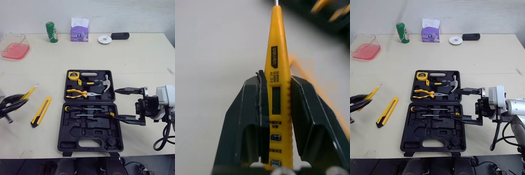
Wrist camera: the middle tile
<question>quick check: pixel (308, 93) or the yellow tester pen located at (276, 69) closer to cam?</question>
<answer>Pixel (308, 93).</answer>
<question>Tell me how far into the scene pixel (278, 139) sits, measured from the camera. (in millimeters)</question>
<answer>83 millimeters.</answer>
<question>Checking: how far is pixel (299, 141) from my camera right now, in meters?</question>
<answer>0.069 meters.</answer>
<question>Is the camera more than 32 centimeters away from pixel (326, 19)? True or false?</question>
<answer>False.</answer>
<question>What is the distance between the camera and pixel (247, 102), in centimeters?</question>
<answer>6.4 centimeters.</answer>
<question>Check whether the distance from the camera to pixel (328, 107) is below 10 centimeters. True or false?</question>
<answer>True.</answer>
